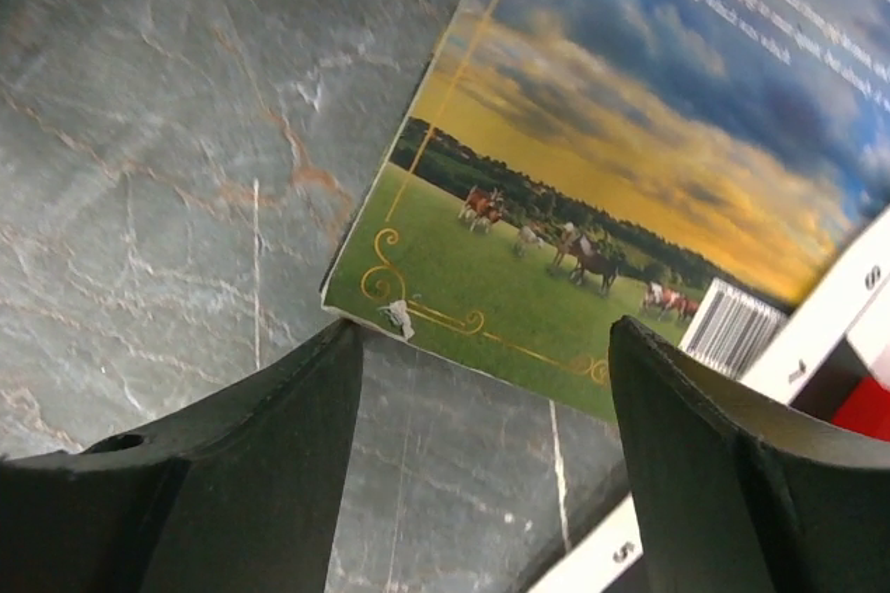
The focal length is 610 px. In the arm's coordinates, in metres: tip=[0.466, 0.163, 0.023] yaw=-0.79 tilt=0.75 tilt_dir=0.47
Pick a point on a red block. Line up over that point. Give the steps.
Red block: at (880, 414)
Going straight down, the gripper lands at: (473, 314)
Gap right in the picture ≈ 0.123 m
Gap up in the picture ≈ -0.036 m
Picture right, in the arm's axes = (cos(yaw), sin(yaw)) = (cos(-0.79), sin(-0.79)) = (0.704, -0.710)
Picture up, in the arm's axes = (-sin(yaw), cos(yaw)) = (0.710, 0.704)
Move = gap right · picture right + gap up · picture up = 0.123 · (0.704, -0.710) + (-0.036) · (0.710, 0.704) = (0.061, -0.113) m
Goal = tip + move = (0.466, 0.163) + (0.061, -0.113) = (0.527, 0.050) m
Length of the move = √(0.061² + (-0.113)²) = 0.128 m
Lined up to begin with (within 0.02 m)? 0.128 ≥ 0.02, so no
